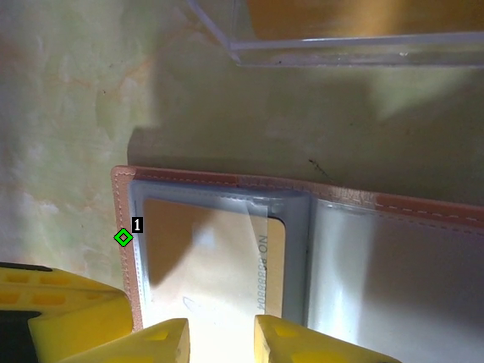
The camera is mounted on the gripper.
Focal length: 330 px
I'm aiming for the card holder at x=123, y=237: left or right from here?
left
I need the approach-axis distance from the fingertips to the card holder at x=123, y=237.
6.3 cm
